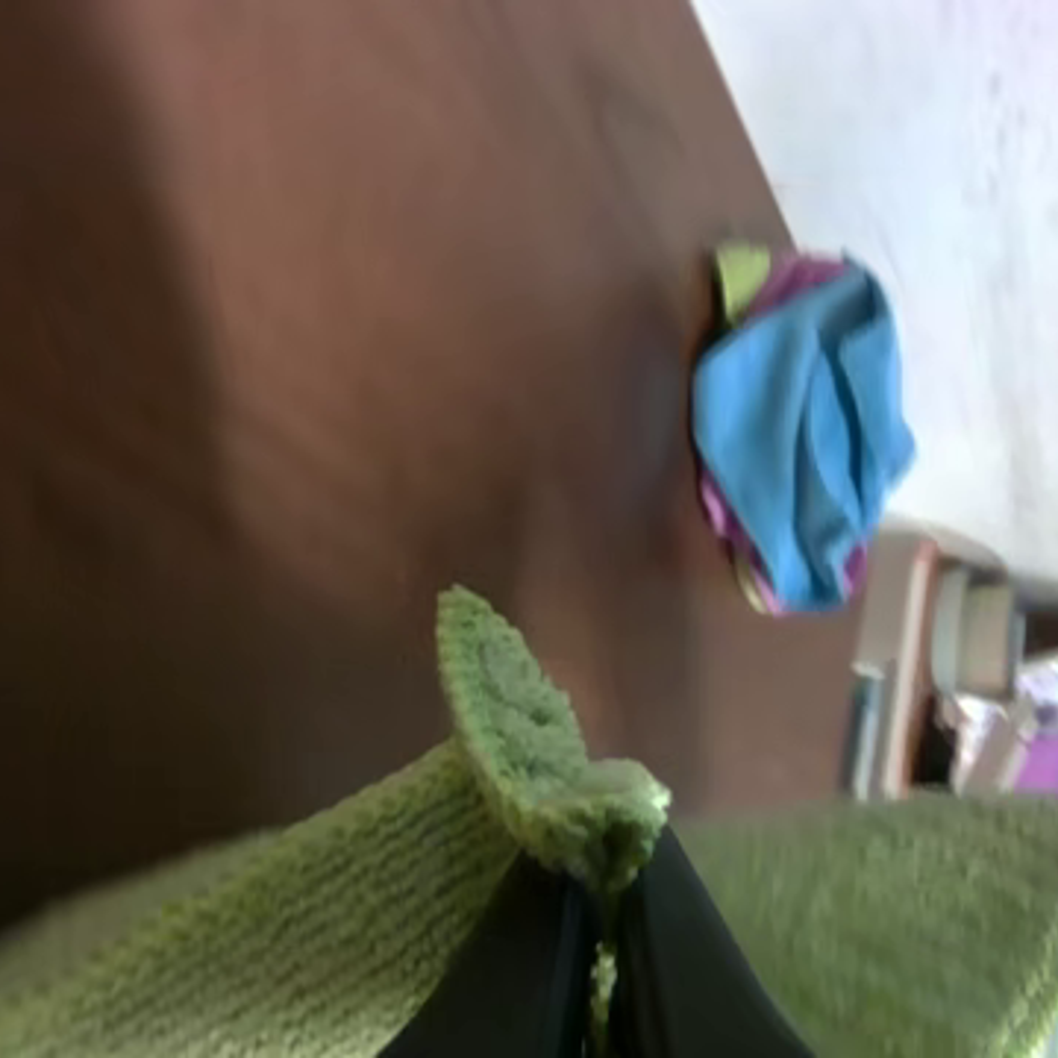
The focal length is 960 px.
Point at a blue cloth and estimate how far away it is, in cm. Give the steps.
Position in the image: (803, 436)
Opposite edges: (759, 319), (875, 527)
Size in the image = √((875 - 759)² + (527 - 319)²) = 238 px
Physical size ≈ 13.6 cm
Distance from the camera = focal length × physical size / size in the image = 960 × 13.6 / 238 = 54.9 cm
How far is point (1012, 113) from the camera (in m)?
0.548
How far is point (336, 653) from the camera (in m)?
0.291
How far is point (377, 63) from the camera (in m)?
0.283
